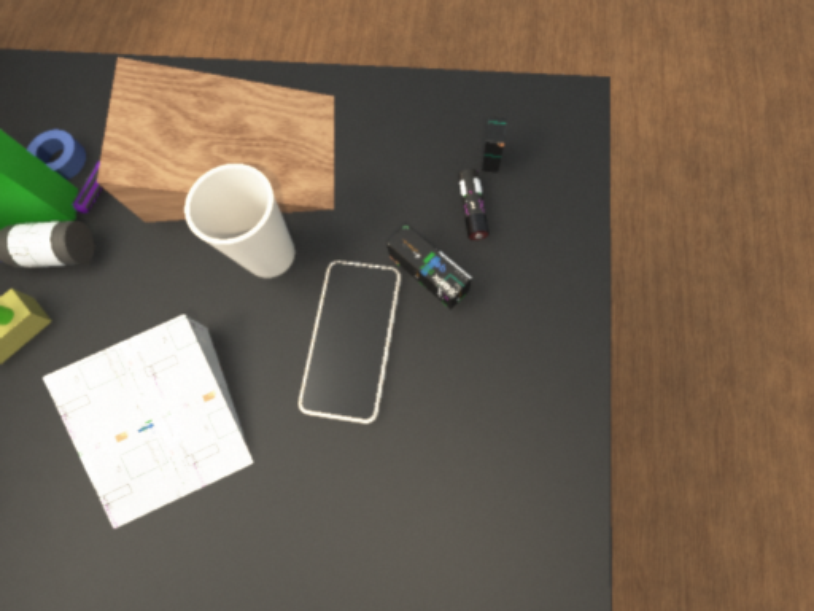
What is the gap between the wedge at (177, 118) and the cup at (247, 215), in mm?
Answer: 18 mm
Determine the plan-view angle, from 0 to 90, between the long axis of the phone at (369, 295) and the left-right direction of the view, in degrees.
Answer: 81 degrees
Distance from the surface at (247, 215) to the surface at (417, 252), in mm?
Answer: 169 mm
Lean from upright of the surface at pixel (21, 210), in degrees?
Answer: 0 degrees
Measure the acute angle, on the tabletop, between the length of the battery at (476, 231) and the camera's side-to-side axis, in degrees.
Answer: 84 degrees
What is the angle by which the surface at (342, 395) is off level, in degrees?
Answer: 0 degrees
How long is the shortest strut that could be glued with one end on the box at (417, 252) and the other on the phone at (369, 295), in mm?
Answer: 7 mm
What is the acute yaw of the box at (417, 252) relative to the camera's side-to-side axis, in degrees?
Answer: 44 degrees
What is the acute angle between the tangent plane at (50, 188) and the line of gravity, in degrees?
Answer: 0 degrees
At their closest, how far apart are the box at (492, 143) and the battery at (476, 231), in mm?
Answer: 10 mm
